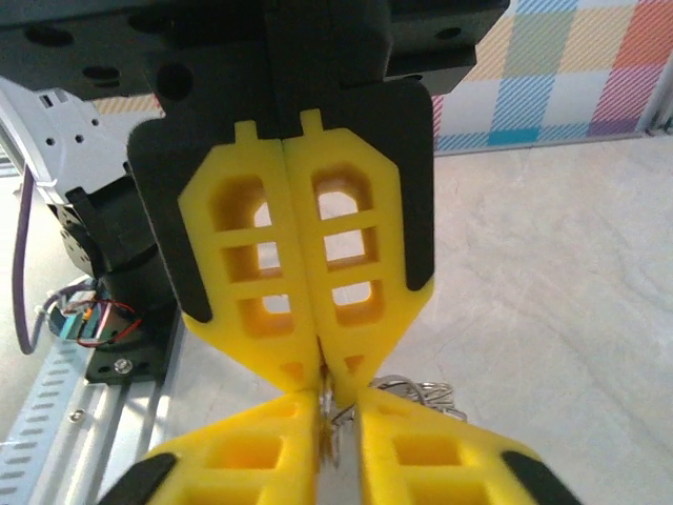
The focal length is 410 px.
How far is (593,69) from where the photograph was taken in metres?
0.635

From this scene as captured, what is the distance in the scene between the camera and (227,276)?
3.07 inches

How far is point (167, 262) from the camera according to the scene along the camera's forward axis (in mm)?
76

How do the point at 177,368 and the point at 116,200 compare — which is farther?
the point at 177,368

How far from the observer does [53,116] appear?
0.943 ft

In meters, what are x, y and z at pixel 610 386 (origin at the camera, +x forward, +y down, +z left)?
(0.332, 0.108, -0.226)

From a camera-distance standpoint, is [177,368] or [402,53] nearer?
[402,53]

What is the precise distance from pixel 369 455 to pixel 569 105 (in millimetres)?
771

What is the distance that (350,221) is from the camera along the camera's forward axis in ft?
0.250

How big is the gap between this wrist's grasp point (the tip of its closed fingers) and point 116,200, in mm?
297

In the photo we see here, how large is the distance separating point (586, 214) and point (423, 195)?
51.1 centimetres

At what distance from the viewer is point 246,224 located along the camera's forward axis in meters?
0.083

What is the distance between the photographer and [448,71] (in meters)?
0.106

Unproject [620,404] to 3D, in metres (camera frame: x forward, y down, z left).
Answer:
(0.321, 0.118, -0.227)

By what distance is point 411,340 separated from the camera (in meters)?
0.377

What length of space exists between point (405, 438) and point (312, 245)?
0.123ft

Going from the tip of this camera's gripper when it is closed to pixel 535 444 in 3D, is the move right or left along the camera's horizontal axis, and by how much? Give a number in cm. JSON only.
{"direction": "right", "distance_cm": 14.9}

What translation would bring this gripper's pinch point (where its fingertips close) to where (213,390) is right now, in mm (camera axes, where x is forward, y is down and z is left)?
(258, 81, 102)

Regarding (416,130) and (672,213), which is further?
(672,213)

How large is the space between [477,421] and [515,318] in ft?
0.377

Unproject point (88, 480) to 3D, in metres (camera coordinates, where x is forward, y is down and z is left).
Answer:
(0.303, 0.167, 0.180)

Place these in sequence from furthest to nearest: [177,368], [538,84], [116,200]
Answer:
[538,84]
[177,368]
[116,200]

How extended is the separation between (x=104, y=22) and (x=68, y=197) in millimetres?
286

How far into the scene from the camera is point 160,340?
0.382 m

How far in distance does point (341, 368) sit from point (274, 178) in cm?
4.3

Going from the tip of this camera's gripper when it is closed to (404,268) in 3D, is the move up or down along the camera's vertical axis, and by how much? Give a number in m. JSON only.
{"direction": "up", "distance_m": 0.032}

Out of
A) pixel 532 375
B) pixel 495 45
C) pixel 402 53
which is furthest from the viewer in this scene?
pixel 495 45
